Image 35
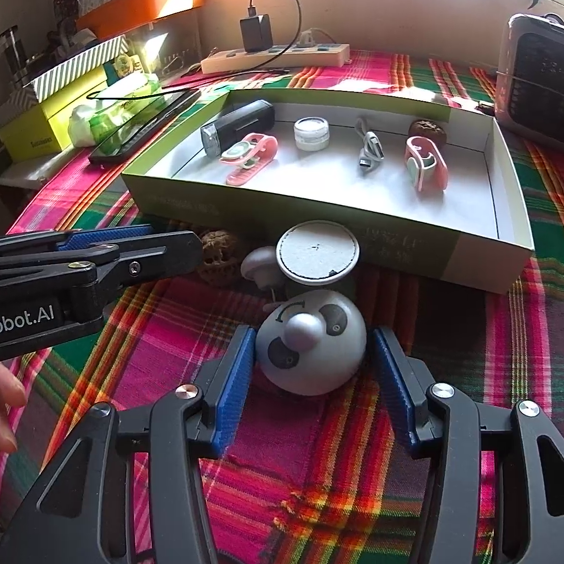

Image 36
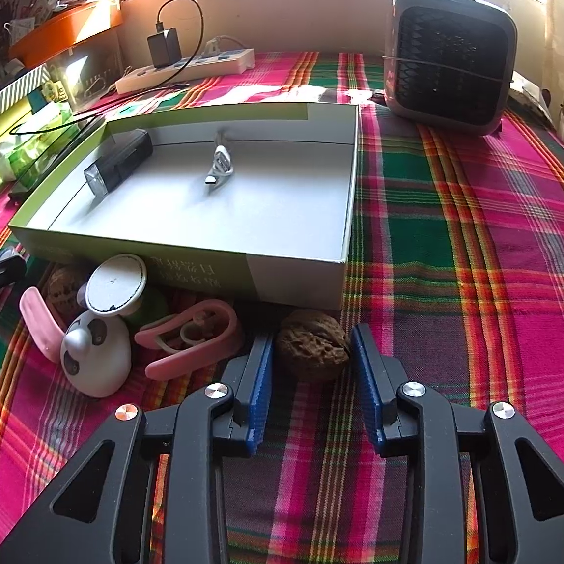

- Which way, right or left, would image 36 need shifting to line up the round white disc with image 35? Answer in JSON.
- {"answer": "right"}
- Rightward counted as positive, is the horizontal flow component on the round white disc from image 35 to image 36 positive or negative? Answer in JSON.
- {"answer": "negative"}
